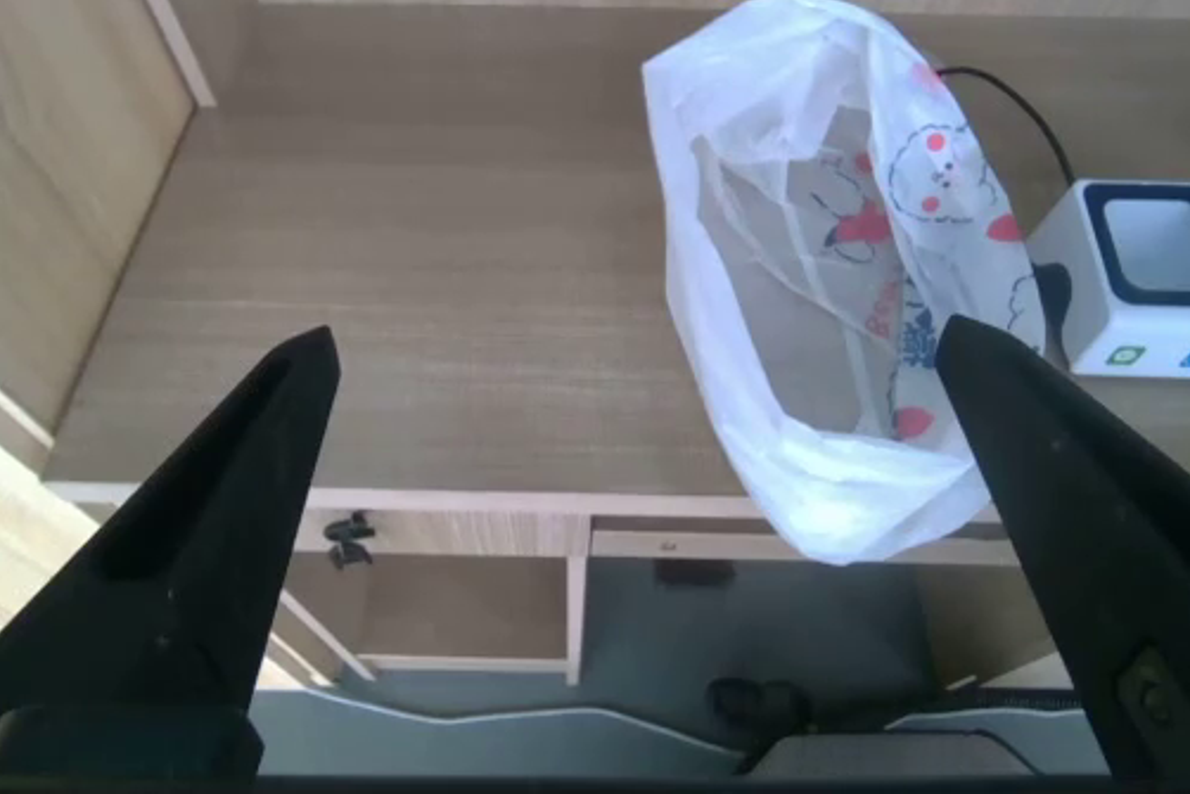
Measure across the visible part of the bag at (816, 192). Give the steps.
Physical size ≈ 34.0 cm
Edge pixels: (746, 2), (942, 534)
Size in the image = sqrt((942 - 746)^2 + (534 - 2)^2) = 567 px
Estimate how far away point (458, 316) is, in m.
0.52
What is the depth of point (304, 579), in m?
0.79
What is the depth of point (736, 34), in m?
0.50
